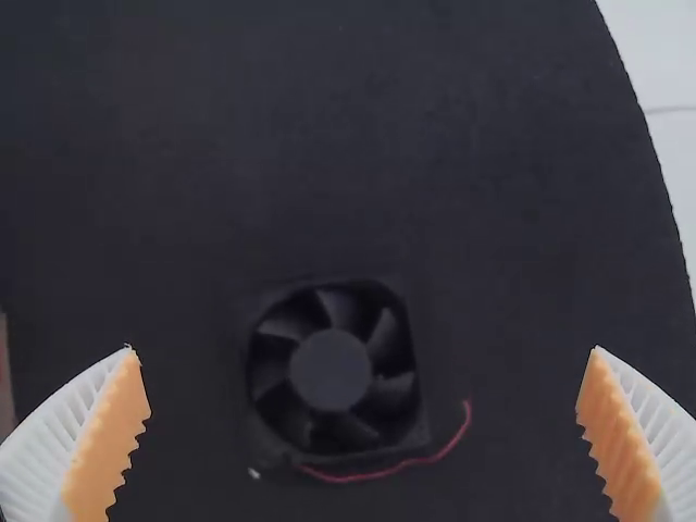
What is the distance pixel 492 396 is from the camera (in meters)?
0.33

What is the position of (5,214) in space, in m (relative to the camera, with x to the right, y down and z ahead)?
(-0.266, -0.045, 0.379)

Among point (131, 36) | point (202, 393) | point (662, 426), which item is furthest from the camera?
point (131, 36)

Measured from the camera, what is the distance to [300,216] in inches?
13.94

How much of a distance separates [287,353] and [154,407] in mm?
100

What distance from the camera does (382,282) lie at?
1.015 feet

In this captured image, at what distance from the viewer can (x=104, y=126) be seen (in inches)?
15.04

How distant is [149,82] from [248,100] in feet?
0.27

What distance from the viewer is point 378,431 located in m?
0.30

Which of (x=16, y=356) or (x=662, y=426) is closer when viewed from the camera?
(x=662, y=426)

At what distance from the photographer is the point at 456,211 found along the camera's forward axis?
1.135 feet

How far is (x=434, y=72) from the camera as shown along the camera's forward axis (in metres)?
0.36

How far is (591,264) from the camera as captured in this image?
332mm

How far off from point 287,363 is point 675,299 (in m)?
0.24

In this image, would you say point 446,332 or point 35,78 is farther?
point 35,78

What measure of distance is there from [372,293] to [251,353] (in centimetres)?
7.3

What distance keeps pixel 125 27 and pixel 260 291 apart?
0.24 meters

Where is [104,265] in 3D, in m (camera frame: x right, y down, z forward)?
(-0.164, -0.005, 0.361)

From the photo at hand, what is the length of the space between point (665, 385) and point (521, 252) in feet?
0.41

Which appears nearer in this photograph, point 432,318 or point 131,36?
point 432,318

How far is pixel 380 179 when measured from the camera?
13.92 inches

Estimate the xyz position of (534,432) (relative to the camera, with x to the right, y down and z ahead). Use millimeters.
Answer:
(101, 90, 318)

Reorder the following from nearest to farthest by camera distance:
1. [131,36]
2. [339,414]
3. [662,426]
[662,426]
[339,414]
[131,36]
